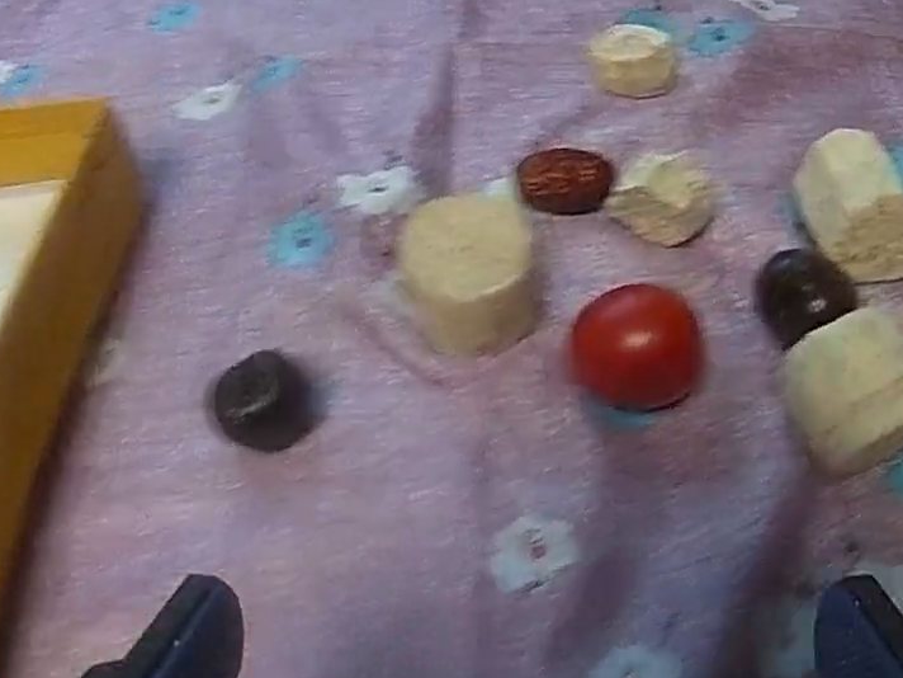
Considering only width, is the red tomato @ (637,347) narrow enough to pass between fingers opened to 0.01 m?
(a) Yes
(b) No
b
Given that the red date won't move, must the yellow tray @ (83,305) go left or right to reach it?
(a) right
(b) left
a
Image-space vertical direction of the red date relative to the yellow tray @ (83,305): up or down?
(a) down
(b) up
b
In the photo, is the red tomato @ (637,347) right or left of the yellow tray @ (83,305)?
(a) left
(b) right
b
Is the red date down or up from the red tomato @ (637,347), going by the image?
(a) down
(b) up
b
